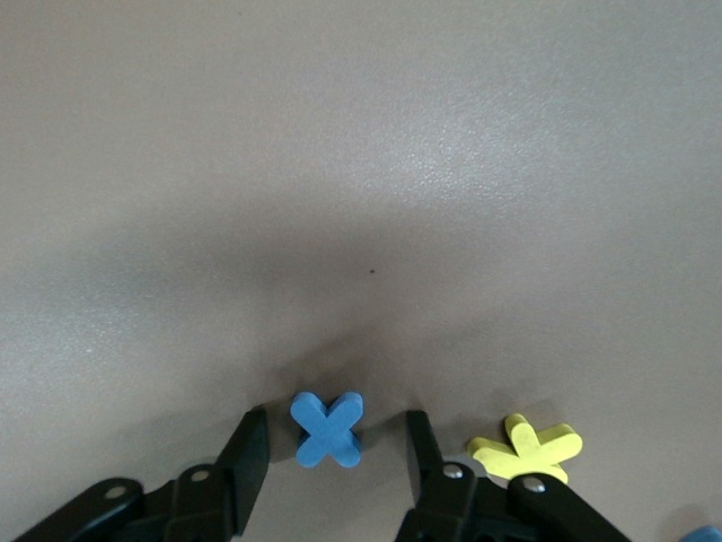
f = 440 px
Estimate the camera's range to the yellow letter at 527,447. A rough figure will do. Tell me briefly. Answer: Approximately 6 inches.
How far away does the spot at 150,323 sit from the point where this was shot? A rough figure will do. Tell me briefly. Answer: Approximately 6 inches.
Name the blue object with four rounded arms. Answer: It is a piece shaped like the letter X.
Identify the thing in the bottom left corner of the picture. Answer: It is a black finger of the robot's gripper.
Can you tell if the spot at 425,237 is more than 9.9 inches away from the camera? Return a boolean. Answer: false
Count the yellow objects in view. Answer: Just one
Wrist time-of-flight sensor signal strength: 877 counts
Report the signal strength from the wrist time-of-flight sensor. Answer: The signal strength reads 877 counts.
